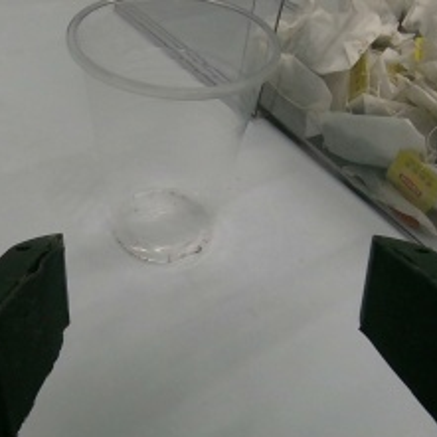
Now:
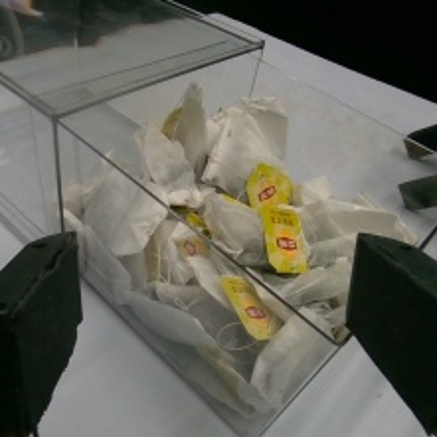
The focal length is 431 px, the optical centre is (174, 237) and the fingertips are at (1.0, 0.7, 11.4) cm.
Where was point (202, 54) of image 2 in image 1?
out of view
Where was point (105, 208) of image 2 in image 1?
[312, 37]
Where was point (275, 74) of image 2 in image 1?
out of view
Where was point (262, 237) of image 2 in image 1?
out of view
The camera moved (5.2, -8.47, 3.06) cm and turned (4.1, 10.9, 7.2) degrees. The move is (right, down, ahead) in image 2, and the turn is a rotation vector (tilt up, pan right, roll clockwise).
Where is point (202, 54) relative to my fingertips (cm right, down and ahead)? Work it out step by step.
Match in image 1: out of view, so can't triangulate
Depth by eye ≈ 24.5 cm
Right of the camera = (x − centre x) × depth / focal length = (202 − 174) × 24.5 / 431 = 1.6 cm
Down from the camera = (y − centre y) × depth / focal length = (54 − 237) × 24.5 / 431 = -10.4 cm
Offset = (right, down, depth) − fingertips = (1.6, -10.4, 24.5) − (1.0, 0.7, 11.4) = (0.6, -11.1, 13.1) cm
Between the fingers? no
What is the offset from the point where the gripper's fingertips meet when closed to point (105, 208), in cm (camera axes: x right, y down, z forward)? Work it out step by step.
Match in image 1: (312, 37)
Lens distortion: small
Without the rotation = (312, 37) rotated by (-4.1, -10.9, -7.2) degrees = (201, 70)
Parallax in y = 70 − 208 = -138 px
Pixels from centre = 70 − 237 = -167 px
Depth = (focal length × move down − pixels from centre × move ahead) / parallax = (431 × (-8.47) − (-167) × 3.06) / (-138) = (-3650.57 − (-511.02)) / (-138) = -3139.55 / (-138) = 22.8 cm
Right of the camera = (x − centre x) × depth / focal length = (105 − 174) × 22.8 / 431 = -3.7 cm
Down from the camera = (y − centre y) × depth / focal length = (208 − 237) × 22.8 / 431 = -1.5 cm
Offset = (right, down, depth) − fingertips = (-3.7, -1.5, 22.8) − (1.0, 0.7, 11.4) = (-4.7, -2.2, 11.4) cm
Between the fingers? no
